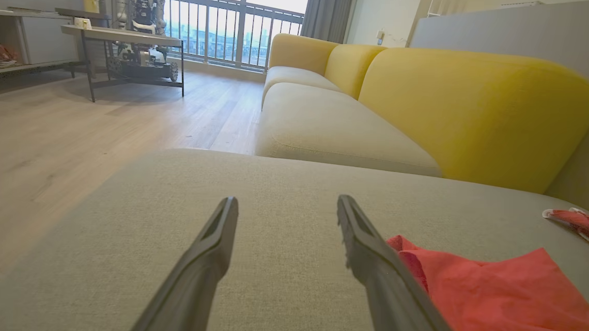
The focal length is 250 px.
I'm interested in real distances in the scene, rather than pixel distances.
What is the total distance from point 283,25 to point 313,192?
12.424ft

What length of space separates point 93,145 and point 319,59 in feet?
6.700

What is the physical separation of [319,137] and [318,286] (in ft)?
1.753

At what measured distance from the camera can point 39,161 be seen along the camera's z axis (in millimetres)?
988

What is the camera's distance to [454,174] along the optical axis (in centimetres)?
78.3

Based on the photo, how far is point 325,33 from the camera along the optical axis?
11.455 ft

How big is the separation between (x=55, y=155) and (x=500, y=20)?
203.7 cm

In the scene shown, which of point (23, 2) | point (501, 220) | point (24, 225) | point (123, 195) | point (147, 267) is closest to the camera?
point (147, 267)

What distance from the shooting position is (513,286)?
0.235 meters

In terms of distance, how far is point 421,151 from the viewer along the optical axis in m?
0.814

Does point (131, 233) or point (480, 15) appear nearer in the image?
point (131, 233)

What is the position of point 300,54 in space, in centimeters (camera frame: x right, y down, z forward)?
(6.3, -110.6, 251.6)

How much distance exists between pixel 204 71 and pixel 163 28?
100.0 cm

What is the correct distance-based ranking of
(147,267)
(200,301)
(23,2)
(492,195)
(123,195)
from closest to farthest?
(200,301), (147,267), (123,195), (492,195), (23,2)

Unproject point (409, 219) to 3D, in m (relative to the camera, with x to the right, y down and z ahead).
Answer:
(0.165, 0.078, 0.367)

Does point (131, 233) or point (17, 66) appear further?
point (17, 66)

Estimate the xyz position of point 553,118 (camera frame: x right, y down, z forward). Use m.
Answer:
(0.687, -0.125, 0.661)

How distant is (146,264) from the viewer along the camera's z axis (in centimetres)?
23.9

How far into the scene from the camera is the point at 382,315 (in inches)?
2.54

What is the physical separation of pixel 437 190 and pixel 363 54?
142.3cm

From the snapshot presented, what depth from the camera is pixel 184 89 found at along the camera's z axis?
2380mm

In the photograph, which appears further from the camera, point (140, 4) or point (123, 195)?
point (140, 4)

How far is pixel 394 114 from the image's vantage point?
1184 millimetres
